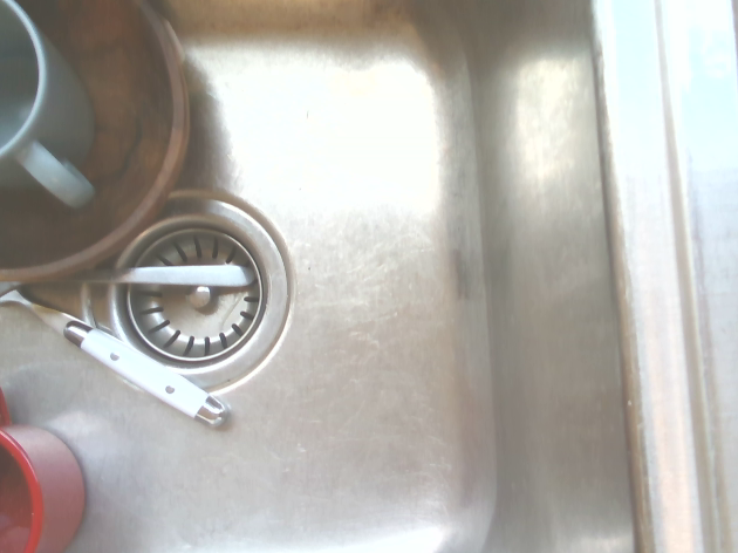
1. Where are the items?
They are in a stainless steel sink.
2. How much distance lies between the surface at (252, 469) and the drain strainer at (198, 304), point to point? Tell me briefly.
Looks like 9.9cm.
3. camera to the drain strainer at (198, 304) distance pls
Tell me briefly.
Maybe 41.1cm.
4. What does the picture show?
It shows a metal sink holding a brown wooden bowl with a grey mug in it, some cutlery, and something red that looks like a mug.
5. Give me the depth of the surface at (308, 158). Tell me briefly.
Its depth is about 41.4cm.
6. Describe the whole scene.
A metal sink with a scratched surface is seen from above in bright light, and its right side is empty. On the left, a grey mug sits in a brown wooden bowl, with a white-handled utensil and another metal utensil near the drain strainer. A red, mug-like item is partly visible at the lower left.
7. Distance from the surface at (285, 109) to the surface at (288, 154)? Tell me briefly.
Best guess: 2.6cm.
